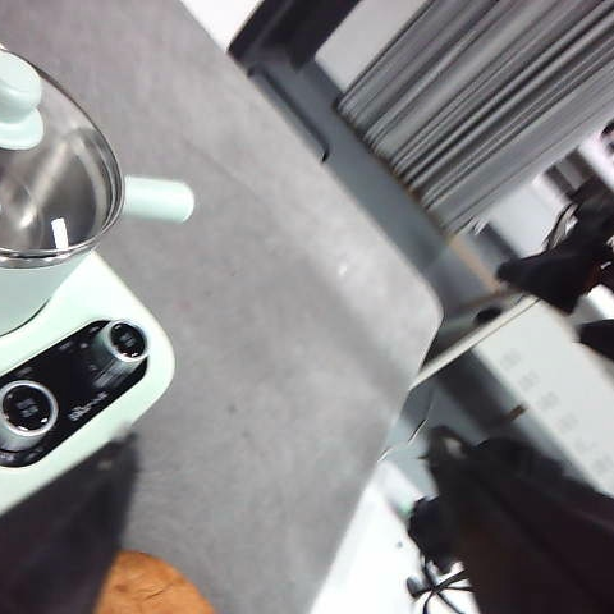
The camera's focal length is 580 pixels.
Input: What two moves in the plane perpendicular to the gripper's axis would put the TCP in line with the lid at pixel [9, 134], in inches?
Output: left: 5.4 inches, up: 2.0 inches
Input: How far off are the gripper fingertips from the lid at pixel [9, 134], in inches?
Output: approx. 9.5 inches
